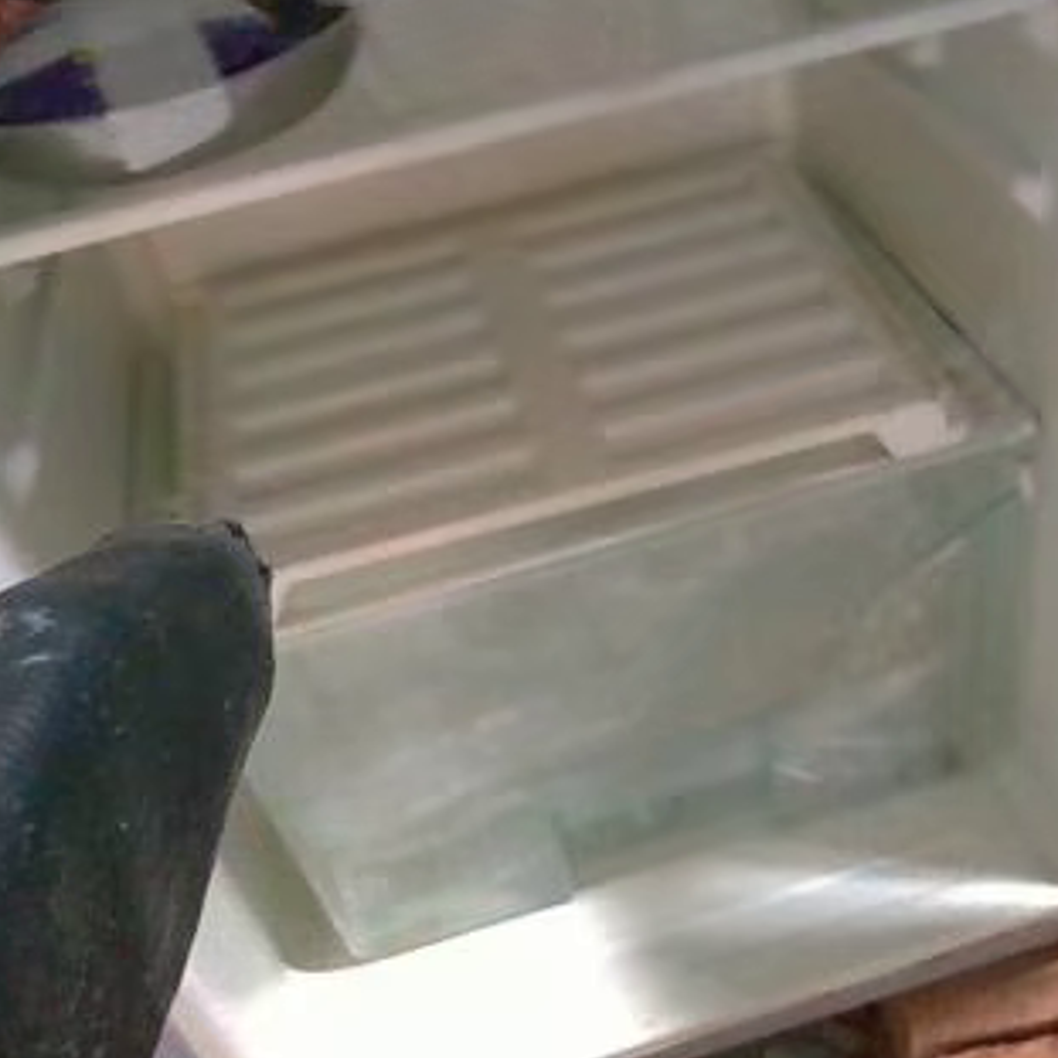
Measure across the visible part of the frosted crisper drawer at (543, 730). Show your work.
Actual size ≈ 36.0 cm
Edge pixels: (263, 808), (1011, 601)
Size in the image = sqrt((1011 - 263)^2 + (808 - 601)^2) = 776 px
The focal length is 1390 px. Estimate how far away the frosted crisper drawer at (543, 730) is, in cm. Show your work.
Distance from the camera = focal length * actual size / size in the image = 1390 * 36.0 / 776 = 64.5 cm
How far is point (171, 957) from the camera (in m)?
0.09
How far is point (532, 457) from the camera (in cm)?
57.0
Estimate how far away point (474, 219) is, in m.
0.72
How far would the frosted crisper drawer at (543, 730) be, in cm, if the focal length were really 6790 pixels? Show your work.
Distance from the camera = focal length * actual size / size in the image = 6790 * 36.0 / 776 = 315.0 cm
